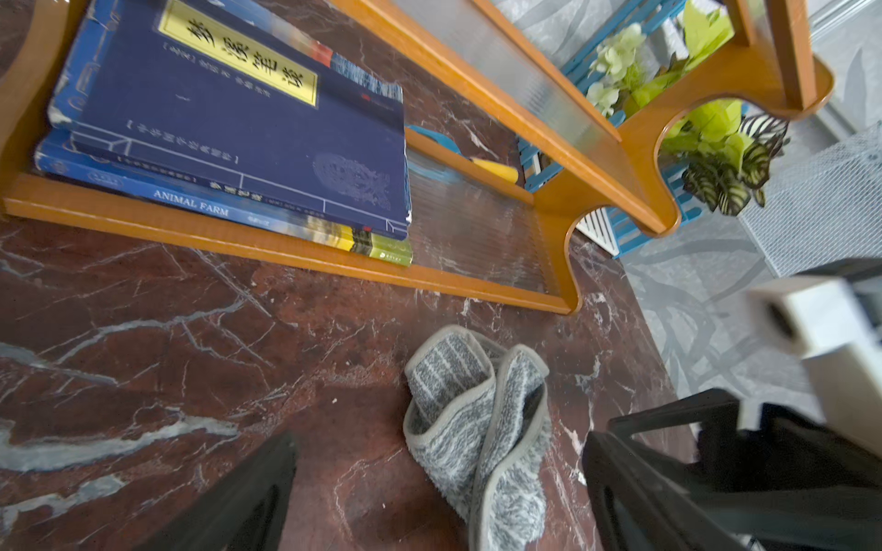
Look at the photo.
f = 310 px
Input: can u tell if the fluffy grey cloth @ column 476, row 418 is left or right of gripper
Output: right
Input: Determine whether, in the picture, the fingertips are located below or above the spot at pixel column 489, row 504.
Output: Above
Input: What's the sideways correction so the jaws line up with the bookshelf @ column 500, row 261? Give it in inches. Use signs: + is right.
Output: 3.1
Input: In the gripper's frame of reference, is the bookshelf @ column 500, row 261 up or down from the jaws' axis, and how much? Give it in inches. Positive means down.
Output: 3.1
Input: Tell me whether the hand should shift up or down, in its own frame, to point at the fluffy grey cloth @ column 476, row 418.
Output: down
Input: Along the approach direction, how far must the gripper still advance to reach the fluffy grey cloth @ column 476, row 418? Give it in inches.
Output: 3.5
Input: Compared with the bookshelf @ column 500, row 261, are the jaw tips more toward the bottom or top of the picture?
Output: Bottom
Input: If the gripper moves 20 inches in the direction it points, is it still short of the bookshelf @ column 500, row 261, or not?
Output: No
